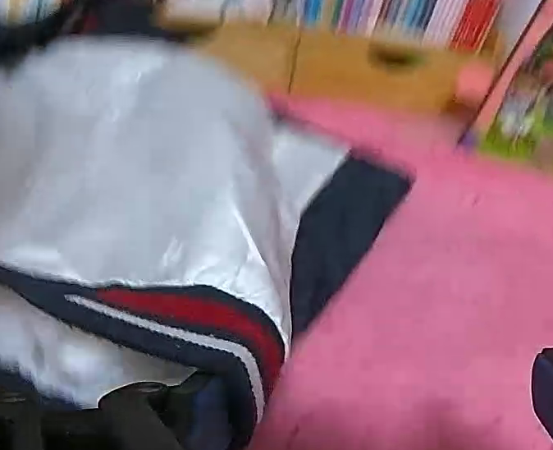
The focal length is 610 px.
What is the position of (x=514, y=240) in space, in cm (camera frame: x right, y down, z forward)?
(17.5, 1.2, 43.4)

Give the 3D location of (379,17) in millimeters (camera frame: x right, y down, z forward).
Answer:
(115, -244, 693)

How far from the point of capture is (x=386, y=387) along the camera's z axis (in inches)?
10.78

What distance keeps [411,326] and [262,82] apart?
42.8cm

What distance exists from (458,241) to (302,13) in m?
0.377

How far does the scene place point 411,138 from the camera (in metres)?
0.595

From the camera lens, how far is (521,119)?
0.546 meters

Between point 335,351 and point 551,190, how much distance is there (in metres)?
0.321

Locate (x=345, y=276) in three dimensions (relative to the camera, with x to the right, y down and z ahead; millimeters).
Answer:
(40, 30, 360)

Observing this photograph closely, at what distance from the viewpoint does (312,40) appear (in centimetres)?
66.4

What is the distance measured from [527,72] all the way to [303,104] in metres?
0.243

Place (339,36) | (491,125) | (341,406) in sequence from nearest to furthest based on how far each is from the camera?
(341,406) < (491,125) < (339,36)

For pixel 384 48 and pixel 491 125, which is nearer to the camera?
pixel 491 125

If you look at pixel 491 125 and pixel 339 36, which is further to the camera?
pixel 339 36

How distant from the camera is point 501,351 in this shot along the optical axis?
0.999ft

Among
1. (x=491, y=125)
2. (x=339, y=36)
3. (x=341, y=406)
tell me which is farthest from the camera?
(x=339, y=36)

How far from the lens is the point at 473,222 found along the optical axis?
0.454 meters

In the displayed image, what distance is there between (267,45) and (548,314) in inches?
17.55

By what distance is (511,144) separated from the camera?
0.552 metres

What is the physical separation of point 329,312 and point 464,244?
0.458 feet

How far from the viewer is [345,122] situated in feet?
2.032

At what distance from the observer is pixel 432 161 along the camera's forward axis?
54.6 cm
